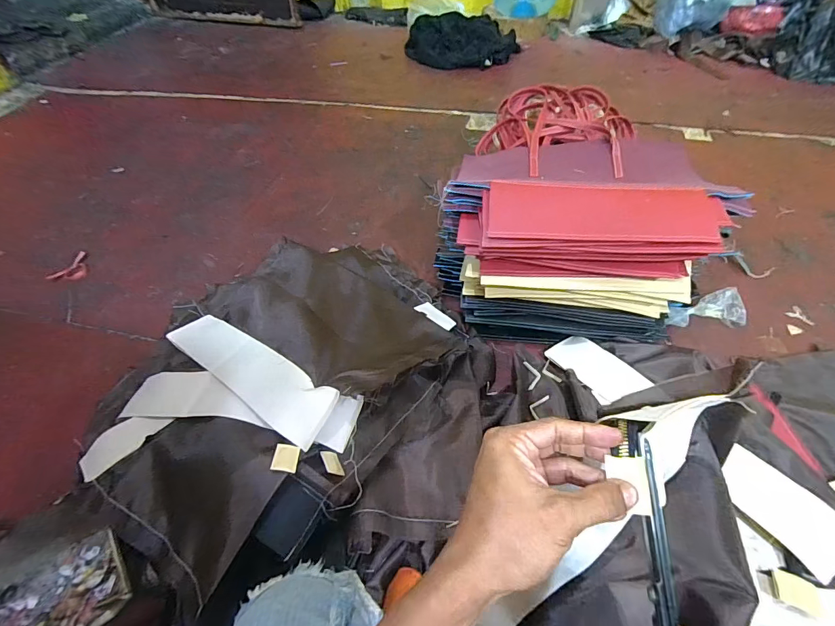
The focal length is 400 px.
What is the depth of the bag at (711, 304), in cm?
70.2
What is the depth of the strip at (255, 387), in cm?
56.0
